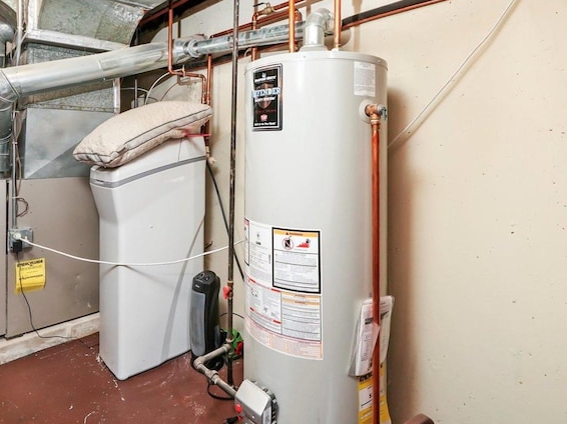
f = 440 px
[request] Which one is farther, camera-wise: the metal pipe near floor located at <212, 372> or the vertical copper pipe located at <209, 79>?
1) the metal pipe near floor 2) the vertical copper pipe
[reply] 2
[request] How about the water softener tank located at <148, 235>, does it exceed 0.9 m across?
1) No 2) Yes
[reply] 1
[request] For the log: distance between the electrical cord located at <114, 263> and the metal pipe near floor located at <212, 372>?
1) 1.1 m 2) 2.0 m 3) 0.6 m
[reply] 3
